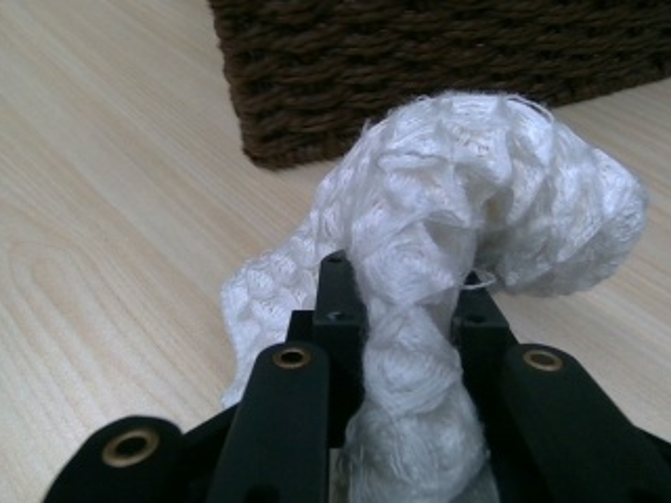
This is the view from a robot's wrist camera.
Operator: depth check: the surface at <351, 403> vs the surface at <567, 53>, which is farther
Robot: The surface at <567, 53>
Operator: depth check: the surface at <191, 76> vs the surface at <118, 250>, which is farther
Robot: The surface at <191, 76>
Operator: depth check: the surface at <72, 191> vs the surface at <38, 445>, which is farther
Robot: The surface at <72, 191>
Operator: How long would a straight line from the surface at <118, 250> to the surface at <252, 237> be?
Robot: 5.1 centimetres
